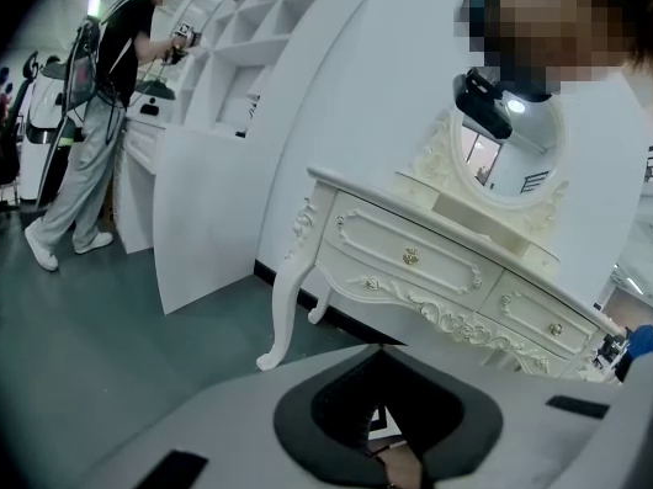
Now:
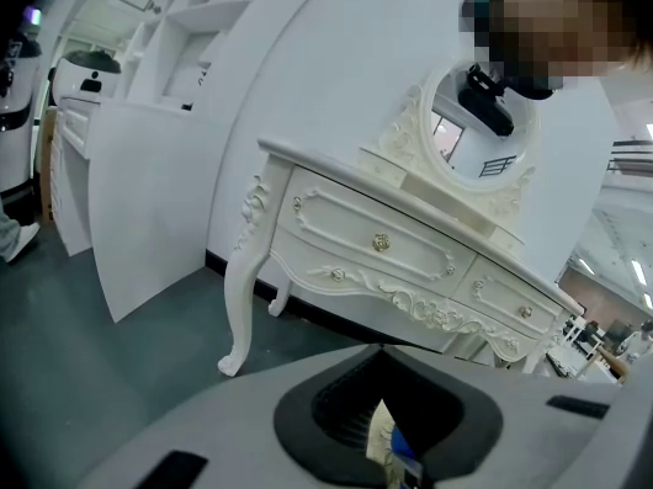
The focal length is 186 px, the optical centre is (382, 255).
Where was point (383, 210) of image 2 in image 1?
[414, 228]
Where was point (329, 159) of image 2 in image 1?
[367, 185]
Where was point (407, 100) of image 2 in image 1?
[437, 124]
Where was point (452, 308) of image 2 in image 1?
[480, 322]
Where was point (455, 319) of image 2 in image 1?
[482, 333]
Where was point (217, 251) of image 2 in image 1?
[266, 262]
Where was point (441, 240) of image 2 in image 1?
[468, 256]
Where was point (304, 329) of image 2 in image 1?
[339, 338]
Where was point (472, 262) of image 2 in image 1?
[499, 277]
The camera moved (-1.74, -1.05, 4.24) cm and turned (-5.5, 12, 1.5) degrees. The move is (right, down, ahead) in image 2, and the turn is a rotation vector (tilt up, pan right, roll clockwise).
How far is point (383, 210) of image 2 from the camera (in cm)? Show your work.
Same point in image 1: (414, 228)
Lens distortion: small
Without the rotation = (414, 228) rotated by (5.5, -12, -1.5) degrees = (374, 210)
Shift in x = 374 − 383 = -9 px, too small to triangulate
Estimated depth ≈ 31.8 cm
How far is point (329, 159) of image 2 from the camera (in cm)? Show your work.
Same point in image 1: (367, 185)
Lens distortion: too large to triangulate
Estimated depth ≈ 28.1 cm
